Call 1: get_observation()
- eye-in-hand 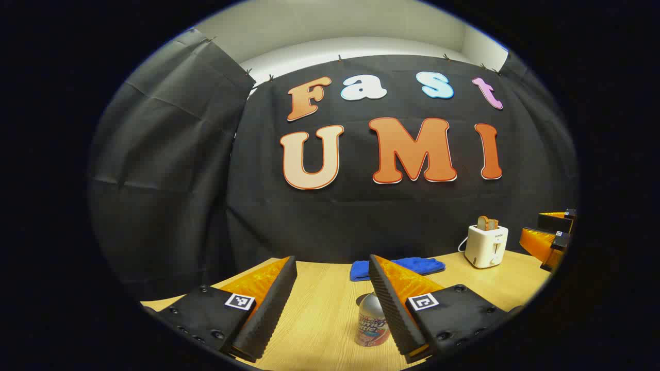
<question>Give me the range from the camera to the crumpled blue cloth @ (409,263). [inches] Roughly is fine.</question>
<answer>18</answer>
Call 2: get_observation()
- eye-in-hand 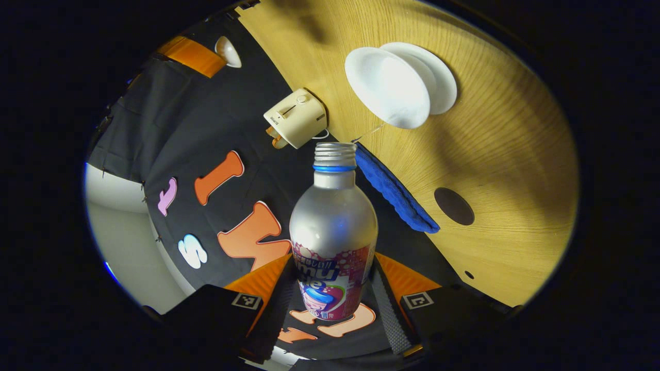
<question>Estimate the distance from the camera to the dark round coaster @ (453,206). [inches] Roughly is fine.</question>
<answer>8</answer>
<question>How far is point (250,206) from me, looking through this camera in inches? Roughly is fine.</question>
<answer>22</answer>
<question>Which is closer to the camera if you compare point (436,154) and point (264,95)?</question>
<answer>point (436,154)</answer>
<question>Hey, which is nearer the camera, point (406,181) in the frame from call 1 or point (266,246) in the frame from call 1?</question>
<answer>point (406,181) in the frame from call 1</answer>
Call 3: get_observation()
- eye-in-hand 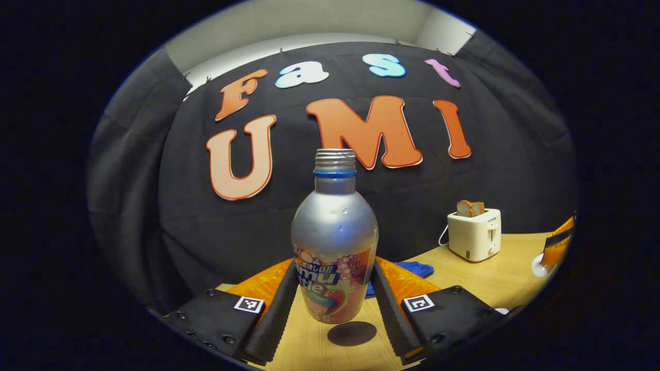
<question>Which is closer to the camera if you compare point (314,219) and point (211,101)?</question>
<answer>point (314,219)</answer>
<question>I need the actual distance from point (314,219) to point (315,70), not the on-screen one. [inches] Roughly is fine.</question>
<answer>28</answer>
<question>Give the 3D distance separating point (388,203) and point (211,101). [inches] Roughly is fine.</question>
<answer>34</answer>
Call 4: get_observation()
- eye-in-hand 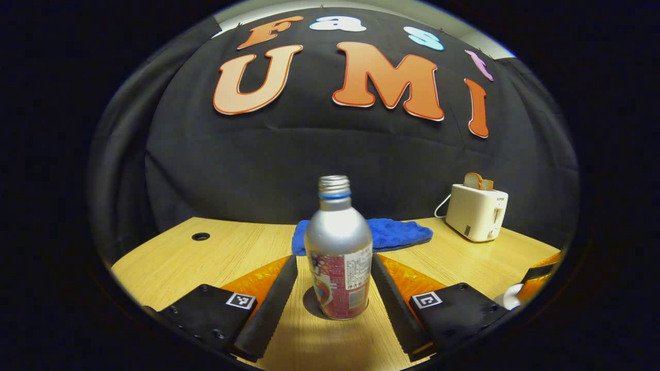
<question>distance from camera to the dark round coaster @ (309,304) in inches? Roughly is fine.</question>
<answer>6</answer>
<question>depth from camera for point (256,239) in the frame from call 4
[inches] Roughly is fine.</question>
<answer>13</answer>
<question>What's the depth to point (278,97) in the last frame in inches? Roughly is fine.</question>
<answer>14</answer>
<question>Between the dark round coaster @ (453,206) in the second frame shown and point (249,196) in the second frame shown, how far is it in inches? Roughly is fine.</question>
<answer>24</answer>
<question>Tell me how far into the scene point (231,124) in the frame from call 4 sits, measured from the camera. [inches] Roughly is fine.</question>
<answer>14</answer>
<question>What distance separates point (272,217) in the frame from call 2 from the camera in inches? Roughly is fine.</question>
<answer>20</answer>
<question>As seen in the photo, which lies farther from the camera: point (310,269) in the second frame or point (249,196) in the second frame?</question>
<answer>point (249,196) in the second frame</answer>
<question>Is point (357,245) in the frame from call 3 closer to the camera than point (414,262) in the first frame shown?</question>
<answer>Yes</answer>
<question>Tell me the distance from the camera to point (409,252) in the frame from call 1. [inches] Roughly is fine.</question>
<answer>21</answer>
